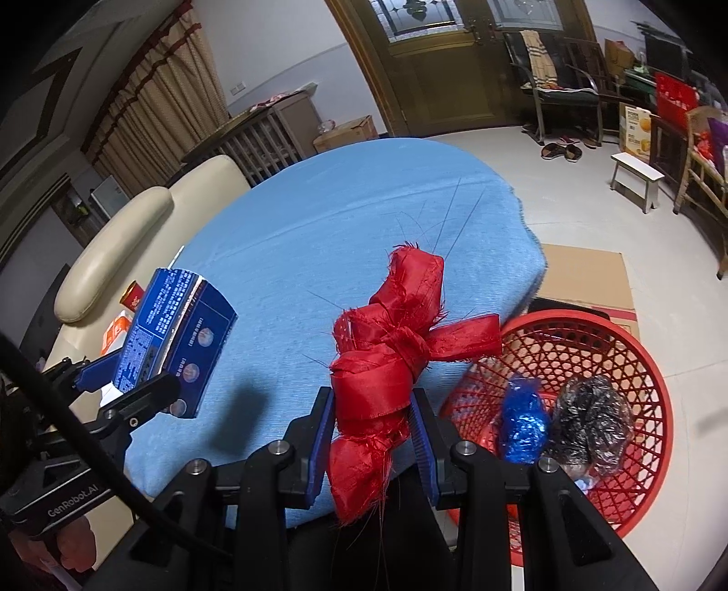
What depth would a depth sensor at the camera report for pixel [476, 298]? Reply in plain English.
I'd estimate 20.2 cm.
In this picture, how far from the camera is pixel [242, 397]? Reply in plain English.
The depth is 22.9 cm.
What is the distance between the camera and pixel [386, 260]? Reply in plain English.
Pixel [386, 260] sits about 26.8 cm away.
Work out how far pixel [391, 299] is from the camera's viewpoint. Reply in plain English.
About 11.7 cm.
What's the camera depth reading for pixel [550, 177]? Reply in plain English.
Close to 124.6 cm.
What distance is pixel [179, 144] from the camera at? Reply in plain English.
Approximately 216.0 cm.
